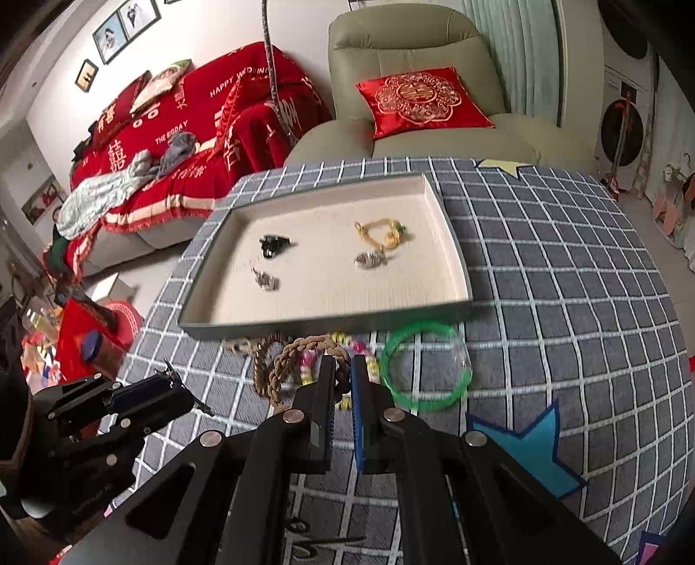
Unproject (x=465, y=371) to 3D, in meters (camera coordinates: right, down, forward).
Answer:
(0.095, 0.056, 0.182)

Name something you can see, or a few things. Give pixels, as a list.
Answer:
- green bangle [424, 370]
- braided brown bracelet [296, 350]

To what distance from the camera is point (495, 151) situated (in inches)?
21.73

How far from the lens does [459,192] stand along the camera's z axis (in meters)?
0.330

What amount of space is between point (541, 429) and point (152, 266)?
6.301 feet

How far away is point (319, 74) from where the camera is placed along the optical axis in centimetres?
115.4

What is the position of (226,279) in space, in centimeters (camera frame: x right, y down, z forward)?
(-14.6, -2.3, 32.1)

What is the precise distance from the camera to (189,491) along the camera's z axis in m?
0.044

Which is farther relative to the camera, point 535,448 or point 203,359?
point 203,359

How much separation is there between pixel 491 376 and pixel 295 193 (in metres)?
0.327

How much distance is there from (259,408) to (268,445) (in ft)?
0.558

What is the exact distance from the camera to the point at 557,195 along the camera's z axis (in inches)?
11.48

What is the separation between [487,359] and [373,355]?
3.86 inches

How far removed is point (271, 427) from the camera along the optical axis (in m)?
0.070

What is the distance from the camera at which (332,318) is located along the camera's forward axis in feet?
0.704

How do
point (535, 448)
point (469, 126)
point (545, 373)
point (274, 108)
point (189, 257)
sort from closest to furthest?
1. point (535, 448)
2. point (545, 373)
3. point (189, 257)
4. point (469, 126)
5. point (274, 108)

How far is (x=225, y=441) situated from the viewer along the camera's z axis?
2.57 inches
